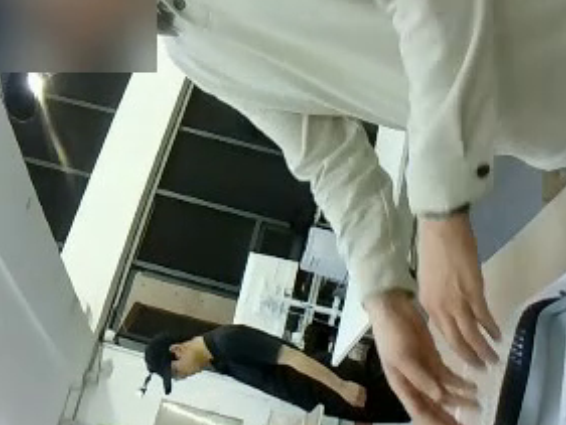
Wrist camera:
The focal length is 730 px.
Question: Which is nearest the camera out of the surface at (x=341, y=158) and the surface at (x=562, y=107)?
Answer: It's the surface at (x=562, y=107).

Question: which is nearer, the surface at (x=530, y=3) or the surface at (x=331, y=176)
Answer: Closer: the surface at (x=530, y=3)

Question: For this image, determine the depth of the surface at (x=224, y=33).
Answer: Approximately 88.8cm.

Question: Give me the range from the camera to the surface at (x=272, y=383).
Answer: 267.0cm or so.

